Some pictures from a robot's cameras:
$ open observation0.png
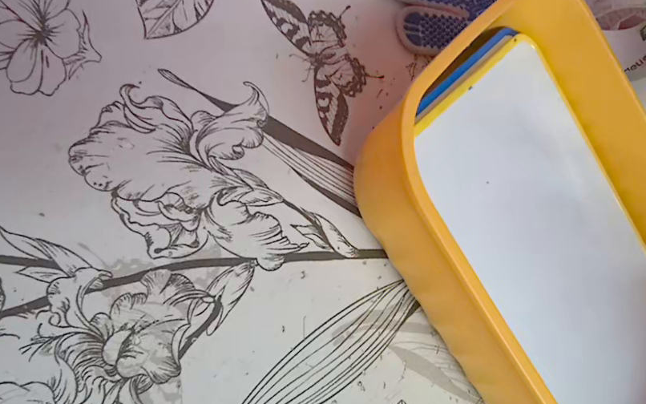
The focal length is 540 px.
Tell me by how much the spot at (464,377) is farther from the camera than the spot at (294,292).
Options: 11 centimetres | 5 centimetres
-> 5 centimetres
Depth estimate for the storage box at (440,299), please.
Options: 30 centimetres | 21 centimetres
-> 30 centimetres
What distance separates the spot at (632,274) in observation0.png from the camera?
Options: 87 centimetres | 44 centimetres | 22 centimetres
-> 44 centimetres
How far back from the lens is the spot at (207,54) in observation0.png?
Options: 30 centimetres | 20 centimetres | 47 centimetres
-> 30 centimetres
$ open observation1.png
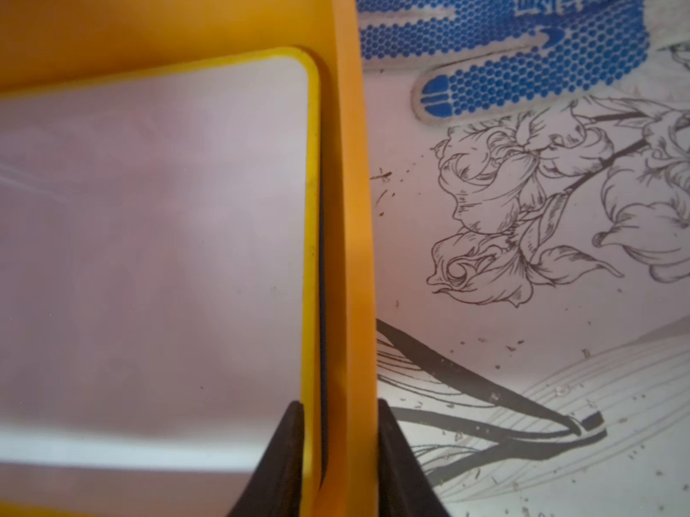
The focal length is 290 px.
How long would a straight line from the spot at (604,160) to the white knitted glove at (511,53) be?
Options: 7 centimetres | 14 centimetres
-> 7 centimetres
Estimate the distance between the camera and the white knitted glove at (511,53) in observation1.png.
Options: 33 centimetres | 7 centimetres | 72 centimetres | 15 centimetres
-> 15 centimetres
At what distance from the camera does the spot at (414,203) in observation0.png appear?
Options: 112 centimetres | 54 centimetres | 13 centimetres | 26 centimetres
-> 26 centimetres
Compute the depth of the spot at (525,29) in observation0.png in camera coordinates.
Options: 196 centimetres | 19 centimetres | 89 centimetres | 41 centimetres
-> 41 centimetres
